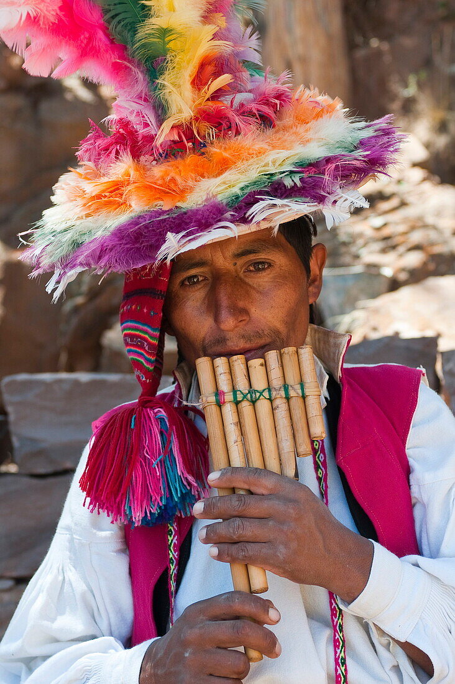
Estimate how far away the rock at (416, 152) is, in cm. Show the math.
Edges: (411, 134), (411, 166)
Actual size ~ 29.0 cm
Size in the image = 166 - 134 = 32 px
Focal length ~ 710 px
Distance from the camera = focal length * actual size / size in the image = 710 * 29.0 / 32 = 643.4 cm
